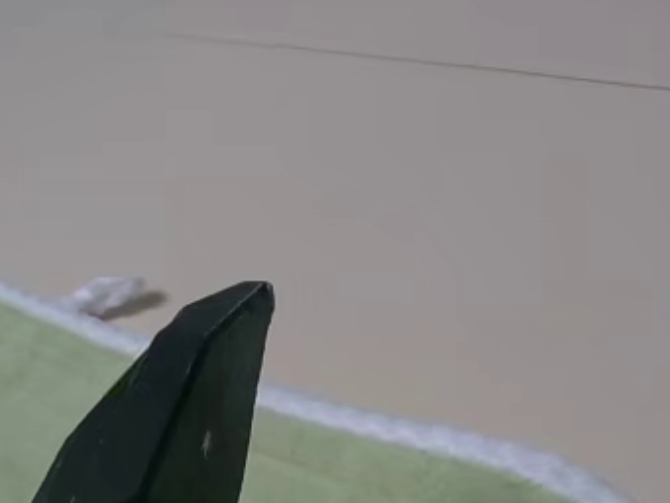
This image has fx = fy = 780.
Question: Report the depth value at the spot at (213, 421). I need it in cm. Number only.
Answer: 10.0

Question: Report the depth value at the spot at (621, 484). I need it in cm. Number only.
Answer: 21.2

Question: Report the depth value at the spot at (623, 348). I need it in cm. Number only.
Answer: 25.1

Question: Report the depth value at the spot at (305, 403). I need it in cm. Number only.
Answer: 25.9

